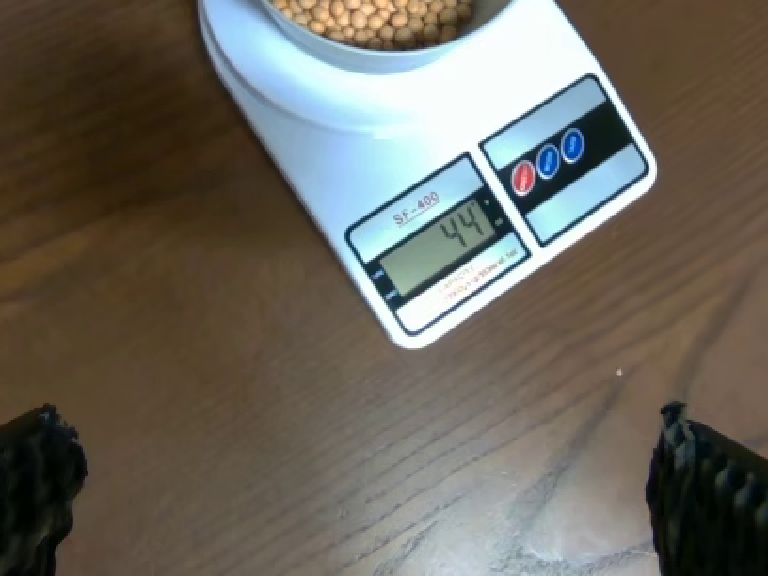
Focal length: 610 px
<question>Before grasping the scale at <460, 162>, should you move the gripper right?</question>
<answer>yes</answer>
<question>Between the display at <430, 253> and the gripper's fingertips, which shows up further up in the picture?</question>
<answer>the display at <430, 253></answer>
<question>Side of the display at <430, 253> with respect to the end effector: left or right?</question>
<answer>right</answer>
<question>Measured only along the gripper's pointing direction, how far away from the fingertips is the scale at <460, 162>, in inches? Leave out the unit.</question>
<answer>7.5</answer>
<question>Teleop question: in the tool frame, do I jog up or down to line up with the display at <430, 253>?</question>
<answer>down</answer>
